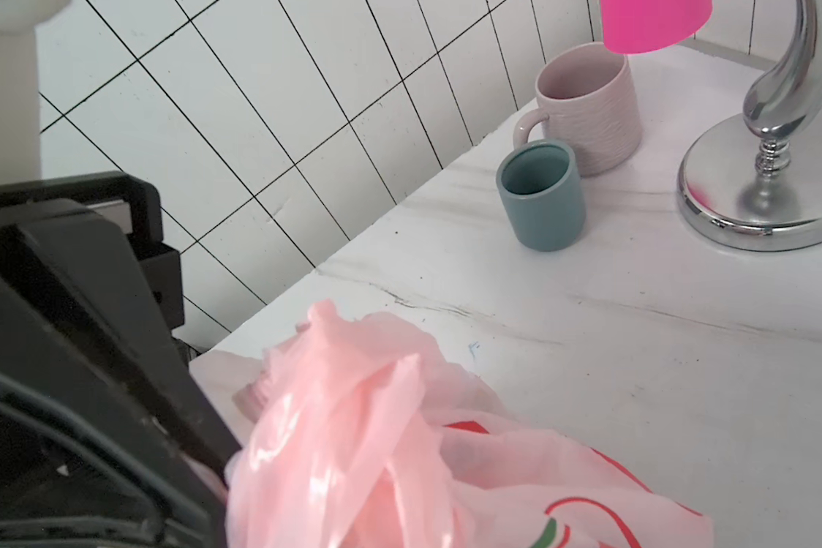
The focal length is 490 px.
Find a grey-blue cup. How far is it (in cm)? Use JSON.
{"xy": [522, 181], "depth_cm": 48.2}
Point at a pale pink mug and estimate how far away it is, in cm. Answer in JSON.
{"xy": [590, 121], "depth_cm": 47.5}
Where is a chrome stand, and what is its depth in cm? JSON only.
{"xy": [780, 173], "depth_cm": 41.1}
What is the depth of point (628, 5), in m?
0.375
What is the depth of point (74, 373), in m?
0.092
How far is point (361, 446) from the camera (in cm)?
8.7
